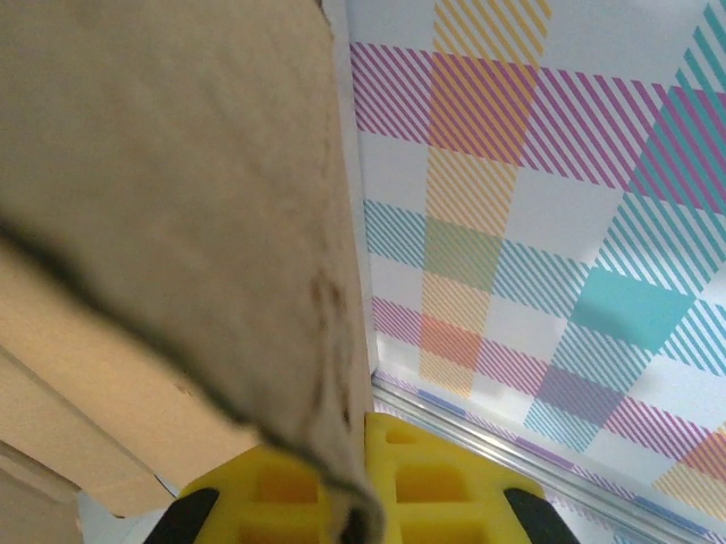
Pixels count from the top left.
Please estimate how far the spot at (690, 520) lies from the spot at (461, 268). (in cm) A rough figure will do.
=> Approximately 50 centimeters.
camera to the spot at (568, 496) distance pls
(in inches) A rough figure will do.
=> Approximately 27 inches.
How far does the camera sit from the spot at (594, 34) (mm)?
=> Approximately 301 millimeters.
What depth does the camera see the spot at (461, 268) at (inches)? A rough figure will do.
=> Approximately 20 inches.
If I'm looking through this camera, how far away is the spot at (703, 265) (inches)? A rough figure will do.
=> Approximately 14 inches.
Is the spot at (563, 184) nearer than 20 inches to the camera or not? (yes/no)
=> Yes.
